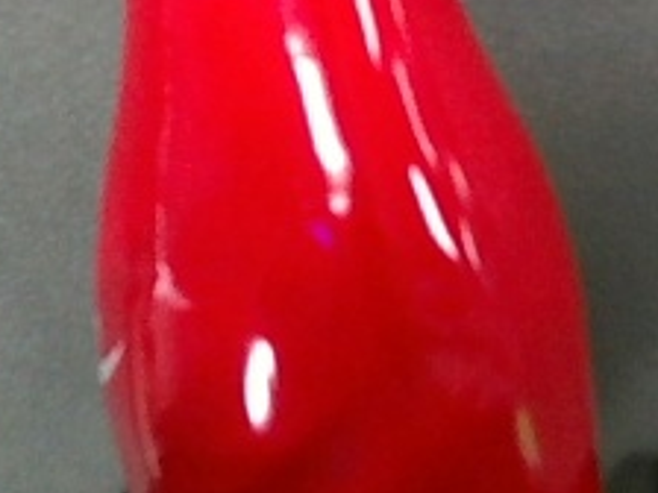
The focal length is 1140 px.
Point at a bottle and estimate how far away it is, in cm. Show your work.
Location: (327, 206)
Edge pixels: (106, 181), (533, 142)
Span in the image = √((533 − 106)² + (181 − 142)²) = 429 px
Physical span ≈ 4.3 cm
Depth = focal length × physical span ÷ span in the image = 1140 × 4.3 ÷ 429 = 11.4 cm
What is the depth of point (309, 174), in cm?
10.4
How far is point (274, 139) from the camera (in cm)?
10.4
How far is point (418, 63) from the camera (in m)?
0.108
